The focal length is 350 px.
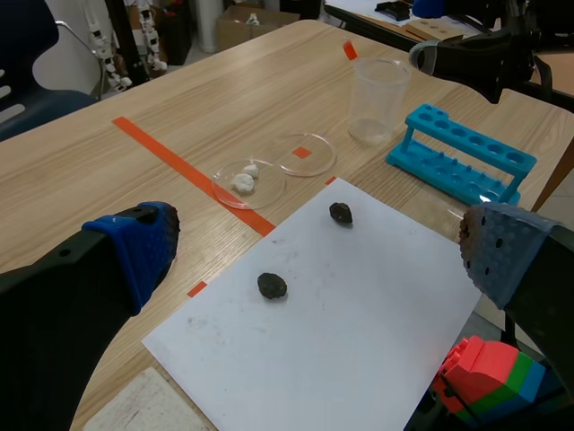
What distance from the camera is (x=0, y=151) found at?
47.3cm

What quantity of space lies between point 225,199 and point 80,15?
5.551 feet

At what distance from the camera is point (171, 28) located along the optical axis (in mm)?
2065

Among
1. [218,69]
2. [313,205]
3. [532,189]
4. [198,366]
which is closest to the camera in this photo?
[198,366]

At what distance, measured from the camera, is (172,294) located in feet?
1.12

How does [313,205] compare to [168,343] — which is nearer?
[168,343]

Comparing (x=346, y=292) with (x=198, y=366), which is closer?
(x=198, y=366)

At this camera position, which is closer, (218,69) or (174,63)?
(218,69)

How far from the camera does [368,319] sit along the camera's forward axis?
33.1cm

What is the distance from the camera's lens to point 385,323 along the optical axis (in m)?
0.33

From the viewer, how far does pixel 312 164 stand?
478 mm

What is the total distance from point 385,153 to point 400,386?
31.5 cm

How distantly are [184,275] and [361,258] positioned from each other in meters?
0.19

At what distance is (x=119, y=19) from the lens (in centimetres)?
165.3

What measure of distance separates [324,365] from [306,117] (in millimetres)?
383

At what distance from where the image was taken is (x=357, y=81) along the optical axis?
458 mm

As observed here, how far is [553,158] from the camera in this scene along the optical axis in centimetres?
51.2

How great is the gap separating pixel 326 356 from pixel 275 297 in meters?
0.07

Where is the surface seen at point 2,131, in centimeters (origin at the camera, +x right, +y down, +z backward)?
(-79.5, -24.9, -96.4)

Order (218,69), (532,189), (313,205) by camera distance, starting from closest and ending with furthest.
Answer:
(313,205), (532,189), (218,69)

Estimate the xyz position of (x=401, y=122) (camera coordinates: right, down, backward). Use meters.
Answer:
(0.177, -0.157, -0.558)

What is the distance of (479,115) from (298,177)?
0.35 metres

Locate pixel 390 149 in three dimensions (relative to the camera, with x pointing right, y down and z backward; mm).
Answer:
(145, -104, -509)
